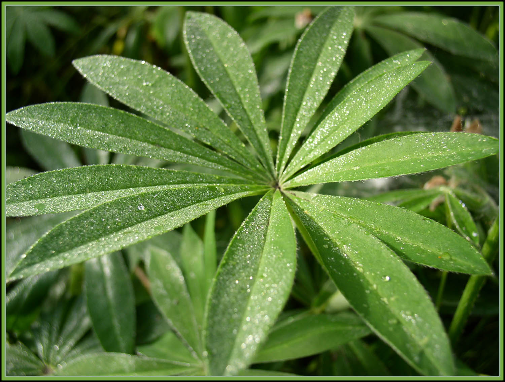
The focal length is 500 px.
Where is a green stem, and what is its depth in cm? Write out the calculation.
Position in the image: (473, 286)
Edge pixels: (451, 342), (497, 218)
Span in the image = √((497 - 451)² + (342 - 218)²) = 132 px
Actual span ≈ 4.1 cm
Distance = focal length · actual span / span in the image = 500 · 4.1 / 132 = 15.5 cm
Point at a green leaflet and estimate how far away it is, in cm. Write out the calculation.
Position in the image: (124, 225)
Edge pixels: (10, 276), (261, 187)
Span in the image = √((261 - 10)² + (276 - 187)²) = 266 px
Actual span ≈ 6.4 cm
Distance = focal length · actual span / span in the image = 500 · 6.4 / 266 = 12.0 cm
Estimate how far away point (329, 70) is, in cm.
15.0
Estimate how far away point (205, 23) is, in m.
0.163
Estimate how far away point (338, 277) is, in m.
0.116
